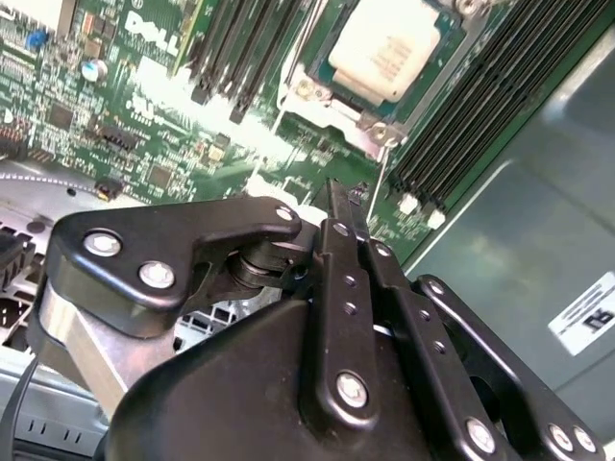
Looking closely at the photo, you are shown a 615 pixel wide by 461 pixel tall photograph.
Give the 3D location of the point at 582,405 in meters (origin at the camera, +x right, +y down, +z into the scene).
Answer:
(0.092, 0.059, 0.125)

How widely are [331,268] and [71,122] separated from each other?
185 millimetres

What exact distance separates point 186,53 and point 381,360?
15.0 centimetres

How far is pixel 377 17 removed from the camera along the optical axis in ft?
0.57

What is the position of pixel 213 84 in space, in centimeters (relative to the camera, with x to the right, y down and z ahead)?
(-4.6, -7.1, 18.7)

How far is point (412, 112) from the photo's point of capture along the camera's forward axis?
202 mm

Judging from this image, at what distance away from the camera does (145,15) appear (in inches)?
7.04

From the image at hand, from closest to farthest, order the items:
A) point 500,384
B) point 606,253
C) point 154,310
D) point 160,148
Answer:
point 154,310 → point 500,384 → point 606,253 → point 160,148

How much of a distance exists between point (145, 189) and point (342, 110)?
124 mm

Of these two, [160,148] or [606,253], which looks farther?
[160,148]

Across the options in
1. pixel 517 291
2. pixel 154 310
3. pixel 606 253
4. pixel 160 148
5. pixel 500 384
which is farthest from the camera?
pixel 160 148

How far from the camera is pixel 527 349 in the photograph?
15.1 cm

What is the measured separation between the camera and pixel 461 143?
21.0cm

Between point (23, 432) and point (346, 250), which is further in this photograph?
point (23, 432)

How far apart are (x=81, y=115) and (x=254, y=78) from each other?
3.81 inches

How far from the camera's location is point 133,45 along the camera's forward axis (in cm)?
18.5

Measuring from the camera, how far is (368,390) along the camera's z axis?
0.209 ft

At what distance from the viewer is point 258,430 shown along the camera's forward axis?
2.19 inches

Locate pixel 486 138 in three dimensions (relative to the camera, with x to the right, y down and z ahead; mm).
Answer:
(100, -50, 210)

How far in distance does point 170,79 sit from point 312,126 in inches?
3.04

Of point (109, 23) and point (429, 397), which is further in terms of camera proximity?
point (109, 23)

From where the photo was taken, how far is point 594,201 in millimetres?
153

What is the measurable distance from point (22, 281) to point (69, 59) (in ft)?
0.42
